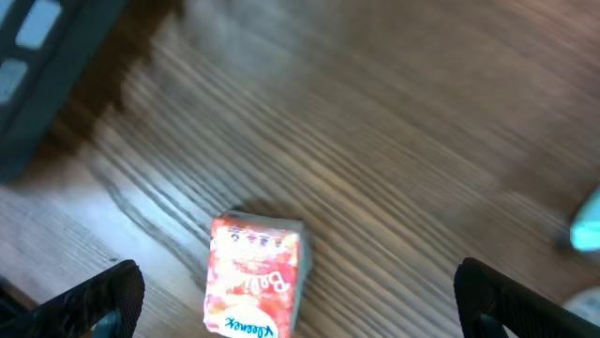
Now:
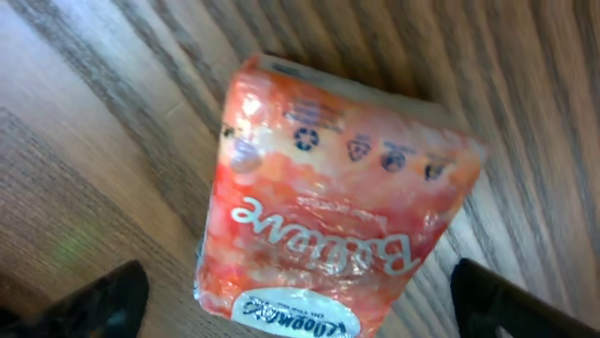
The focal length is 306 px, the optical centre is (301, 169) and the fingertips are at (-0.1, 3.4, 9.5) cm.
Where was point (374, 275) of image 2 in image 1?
[271, 293]
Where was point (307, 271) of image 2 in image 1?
[245, 294]
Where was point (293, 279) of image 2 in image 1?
[241, 300]
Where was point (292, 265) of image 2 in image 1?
[239, 292]
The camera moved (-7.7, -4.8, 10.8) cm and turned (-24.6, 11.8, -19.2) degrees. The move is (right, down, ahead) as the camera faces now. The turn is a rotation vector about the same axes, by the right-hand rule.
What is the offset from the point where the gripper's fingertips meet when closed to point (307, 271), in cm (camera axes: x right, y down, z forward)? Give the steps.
Match in image 1: (245, 294)
Lens distortion: small
Without the rotation = (245, 294) rotated by (24.6, -11.8, 19.2) degrees = (165, 126)
Shift in y = 126 - 271 = -145 px
Pixels from centre = 126 - 169 = -43 px
Depth = (focal length * move down - pixels from centre * move ahead) / shift = (306 * (-4.8) - (-43) * 10.8) / (-145) = (-1468.8 - (-464.4)) / (-145) = -1004.4 / (-145) = 6.9 cm
Right of the camera = (x - centre x) * depth / focal length = (307 - 301) * 6.9 / 306 = 0.1 cm
Down from the camera = (y - centre y) * depth / focal length = (271 - 169) * 6.9 / 306 = 2.3 cm
Offset = (right, down, depth) - fingertips = (0.1, 2.3, 6.9) - (-0.1, 3.4, 9.5) = (0.2, -1.1, -2.6) cm
Between the fingers? no
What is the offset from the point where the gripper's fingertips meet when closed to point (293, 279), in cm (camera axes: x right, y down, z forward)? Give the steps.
Match in image 1: (241, 300)
Lens distortion: small
Without the rotation = (241, 300) rotated by (24.6, -11.8, 19.2) degrees = (160, 130)
Shift in y = 130 - 279 = -149 px
Pixels from centre = 130 - 169 = -39 px
Depth = (focal length * move down - pixels from centre * move ahead) / shift = (306 * (-4.8) - (-39) * 10.8) / (-149) = (-1468.8 - (-421.2)) / (-149) = -1047.6 / (-149) = 7.0 cm
Right of the camera = (x - centre x) * depth / focal length = (293 - 301) * 7.0 / 306 = -0.2 cm
Down from the camera = (y - centre y) * depth / focal length = (279 - 169) * 7.0 / 306 = 2.5 cm
Offset = (right, down, depth) - fingertips = (-0.2, 2.5, 7.0) - (-0.1, 3.4, 9.5) = (-0.1, -0.9, -2.5) cm
Between the fingers? no
